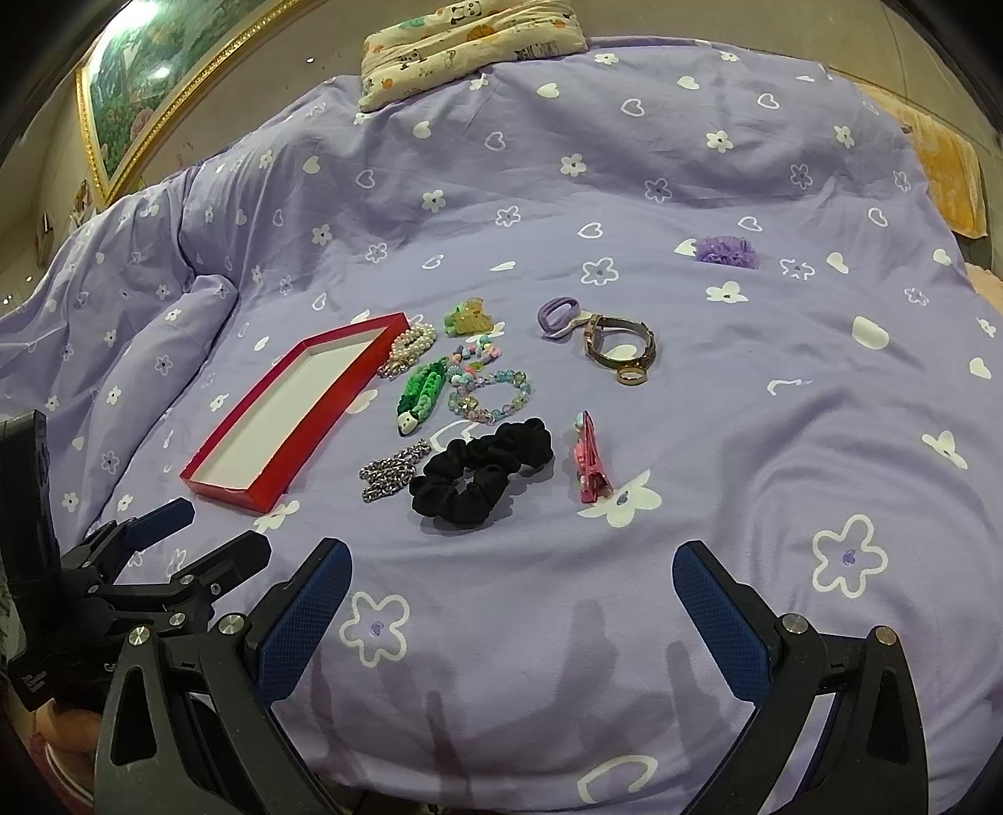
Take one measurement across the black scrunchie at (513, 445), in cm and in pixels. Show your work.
True span ~ 8.7 cm
Opposite edges: (428, 516), (535, 417)
Span in pixels = sqrt((535 - 428)**2 + (516 - 417)**2) = 146 px
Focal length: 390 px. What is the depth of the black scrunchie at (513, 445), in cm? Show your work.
Depth = focal length * true span / span in pixels = 390 * 8.7 / 146 = 23.2 cm
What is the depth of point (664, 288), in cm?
35.4
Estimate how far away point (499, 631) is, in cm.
15.8
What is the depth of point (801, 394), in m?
0.19
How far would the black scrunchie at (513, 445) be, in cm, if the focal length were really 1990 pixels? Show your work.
Depth = focal length * true span / span in pixels = 1990 * 8.7 / 146 = 118.6 cm
